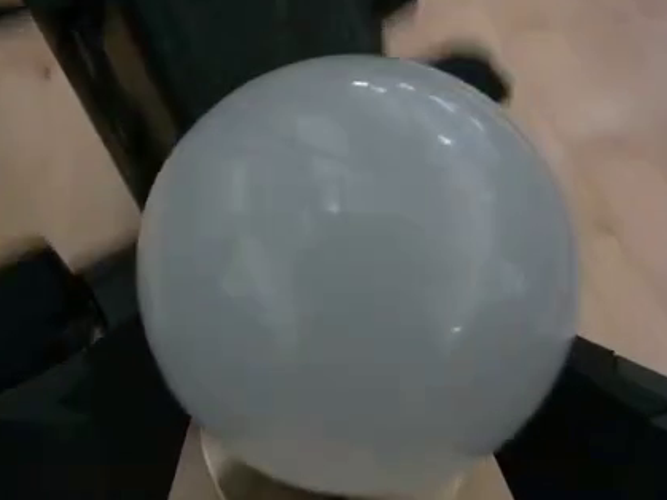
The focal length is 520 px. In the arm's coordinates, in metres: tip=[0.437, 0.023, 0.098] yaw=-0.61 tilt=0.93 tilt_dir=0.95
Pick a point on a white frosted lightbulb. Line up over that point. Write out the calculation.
White frosted lightbulb: at (360, 263)
Spot straight below the gripper: (327, 307)
Gap right in the picture ≈ 0.000 m
Gap up in the picture ≈ -0.014 m, after correcting for the viewing angle (in raw pixels, the point is above the landing spot)
Picture right, in the arm's axes = (cos(yaw), sin(yaw)) = (cos(-0.61), sin(-0.61)) = (0.820, -0.573)
Picture up, in the arm's axes = (-sin(yaw), cos(yaw)) = (0.573, 0.820)
Move = gap right · picture right + gap up · picture up = 0.000 · (0.820, -0.573) + (-0.014) · (0.573, 0.820) = (-0.008, -0.011) m
Target = tip + move = (0.437, 0.023) + (-0.008, -0.011) = (0.429, 0.012) m
Distance to move = √((-0.008)² + (-0.011)²) = 0.014 m
Lined up before the move (within 0.02 m)? 0.014 < 0.02, so yes
